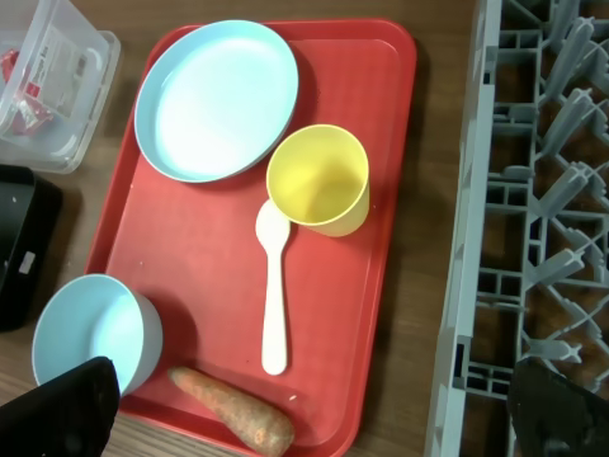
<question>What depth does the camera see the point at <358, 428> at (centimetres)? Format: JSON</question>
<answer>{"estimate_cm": 31.2}</answer>
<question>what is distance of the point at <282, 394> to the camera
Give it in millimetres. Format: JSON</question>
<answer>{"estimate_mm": 347}</answer>
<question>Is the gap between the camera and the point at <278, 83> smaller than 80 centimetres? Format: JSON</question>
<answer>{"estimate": true}</answer>
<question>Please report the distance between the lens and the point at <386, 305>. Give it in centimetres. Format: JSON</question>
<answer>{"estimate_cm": 34.3}</answer>
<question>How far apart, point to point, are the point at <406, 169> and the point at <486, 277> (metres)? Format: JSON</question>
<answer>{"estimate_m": 0.116}</answer>
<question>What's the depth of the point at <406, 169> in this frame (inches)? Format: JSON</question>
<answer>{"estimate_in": 14.5}</answer>
